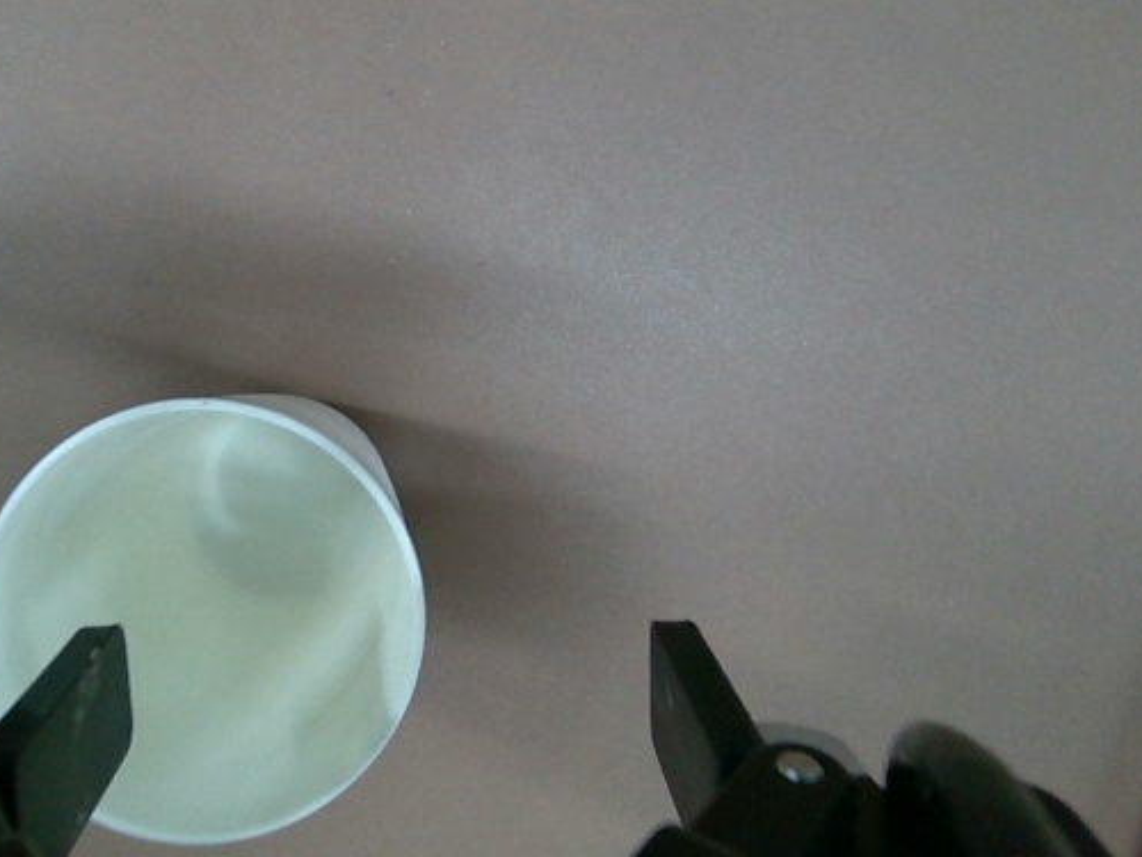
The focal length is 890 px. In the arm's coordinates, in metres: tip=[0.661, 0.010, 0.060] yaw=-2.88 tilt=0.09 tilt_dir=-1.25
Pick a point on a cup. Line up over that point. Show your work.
Cup: at (229, 526)
Going straight down, the gripper lands at: (388, 634)
Gap right in the picture ≈ -0.045 m
Gap up in the picture ≈ 0.004 m
Picture right, in the arm's axes = (cos(yaw), sin(yaw)) = (cos(-2.88), sin(-2.88)) = (-0.966, -0.259)
Picture up, in the arm's axes = (-sin(yaw), cos(yaw)) = (0.259, -0.966)
Move = gap right · picture right + gap up · picture up = -0.045 · (-0.966, -0.259) + 0.004 · (0.259, -0.966) = (0.045, 0.008) m
Goal = tip + move = (0.661, 0.010) + (0.045, 0.008) = (0.706, 0.018) m
Distance to move = √(0.045² + 0.008²) = 0.046 m
Lined up to begin with (within 0.02 m)? 0.046 ≥ 0.02, so no
